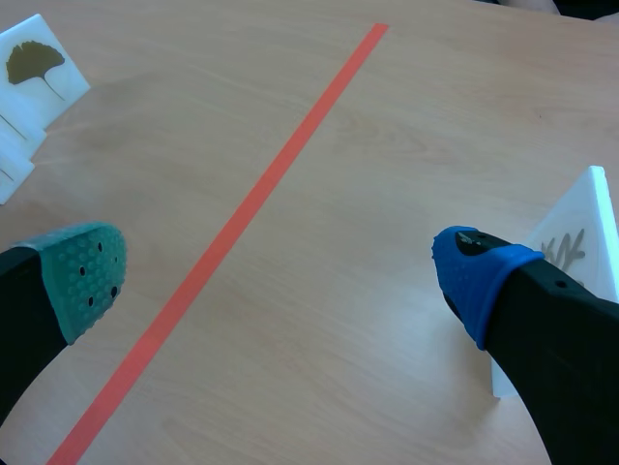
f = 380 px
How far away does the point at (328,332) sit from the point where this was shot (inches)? 12.3 in
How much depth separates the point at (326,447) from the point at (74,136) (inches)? 7.3 in
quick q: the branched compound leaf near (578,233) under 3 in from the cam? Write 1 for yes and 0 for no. 0
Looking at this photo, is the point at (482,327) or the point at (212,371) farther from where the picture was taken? the point at (212,371)
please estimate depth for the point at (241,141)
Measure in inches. 16.8 in
